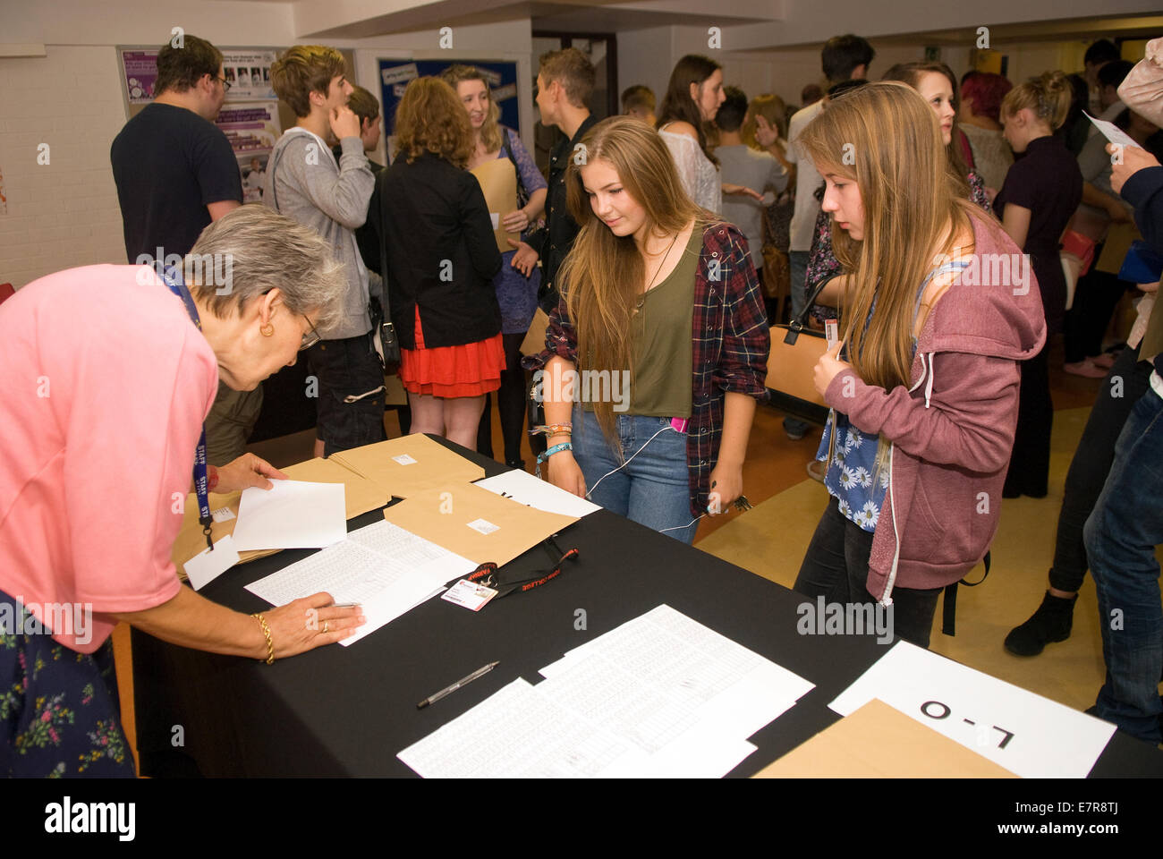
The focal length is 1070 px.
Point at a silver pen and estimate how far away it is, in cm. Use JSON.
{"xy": [456, 685], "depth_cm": 136.7}
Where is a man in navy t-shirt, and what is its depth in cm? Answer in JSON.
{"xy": [182, 194], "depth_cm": 279.0}
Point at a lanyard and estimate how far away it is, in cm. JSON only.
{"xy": [201, 440], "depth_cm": 159.4}
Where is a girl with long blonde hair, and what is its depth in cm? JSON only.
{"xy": [912, 361], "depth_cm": 159.3}
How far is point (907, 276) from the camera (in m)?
1.566
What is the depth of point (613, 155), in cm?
190.6
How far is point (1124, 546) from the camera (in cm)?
193.5
